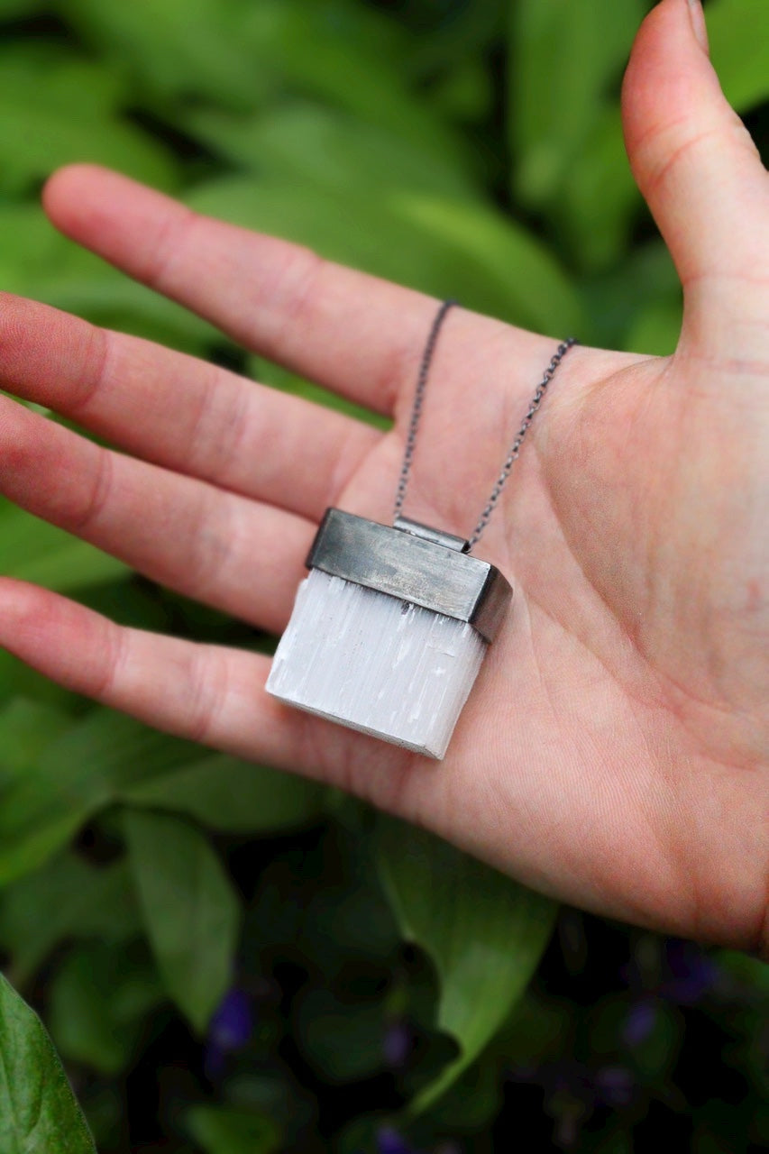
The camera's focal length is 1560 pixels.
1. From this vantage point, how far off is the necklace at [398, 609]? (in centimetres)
The necklace at [398, 609] sits about 25.2 cm away.
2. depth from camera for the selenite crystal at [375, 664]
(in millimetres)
The depth is 251 mm.
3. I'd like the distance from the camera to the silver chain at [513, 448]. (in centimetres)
Around 26.5 cm.
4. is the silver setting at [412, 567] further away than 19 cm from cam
Yes
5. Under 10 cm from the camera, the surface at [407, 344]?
No
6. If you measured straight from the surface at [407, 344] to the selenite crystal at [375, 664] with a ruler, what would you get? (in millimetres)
Straight line: 65 mm.
